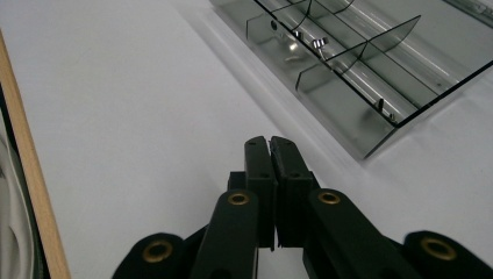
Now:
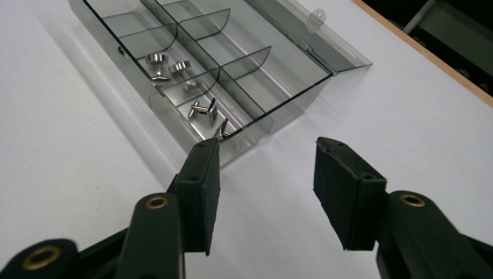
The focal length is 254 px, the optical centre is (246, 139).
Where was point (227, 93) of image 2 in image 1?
[372, 71]
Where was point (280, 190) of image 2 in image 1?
[450, 184]
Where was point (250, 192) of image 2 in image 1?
[413, 184]
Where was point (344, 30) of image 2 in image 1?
out of view
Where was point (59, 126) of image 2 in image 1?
[207, 106]
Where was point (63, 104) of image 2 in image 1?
[207, 85]
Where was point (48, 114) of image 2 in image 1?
[195, 95]
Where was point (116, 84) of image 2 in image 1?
[252, 65]
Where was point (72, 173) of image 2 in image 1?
[225, 153]
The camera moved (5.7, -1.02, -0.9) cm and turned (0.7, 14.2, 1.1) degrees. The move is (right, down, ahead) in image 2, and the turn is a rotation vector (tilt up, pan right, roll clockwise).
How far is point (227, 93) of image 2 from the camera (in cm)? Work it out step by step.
In image 1: (372, 71)
Lens distortion: small
With the camera's turn undone = (372, 71) rotated by (-0.7, -14.2, -1.1) degrees = (299, 78)
Shift in x = 299 - 227 = 72 px
Pixels from centre = 299 - 246 = 53 px
Depth = (focal length × move right - pixels from centre × move ahead) / shift = (254 × 5.7 - 53 × (-0.9)) / 72 = (1447.8 - (-47.7)) / 72 = 1495.5 / 72 = 20.8 cm
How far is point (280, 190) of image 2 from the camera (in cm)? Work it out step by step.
In image 1: (450, 184)
Lens distortion: small
With the camera's turn undone = (450, 184) rotated by (-0.7, -14.2, -1.1) degrees = (363, 178)
Shift in x = 363 - 280 = 83 px
Pixels from centre = 363 - 246 = 117 px
Depth = (focal length × move right - pixels from centre × move ahead) / shift = (254 × 5.7 - 117 × (-0.9)) / 83 = (1447.8 - (-105.3)) / 83 = 1553.1 / 83 = 18.7 cm
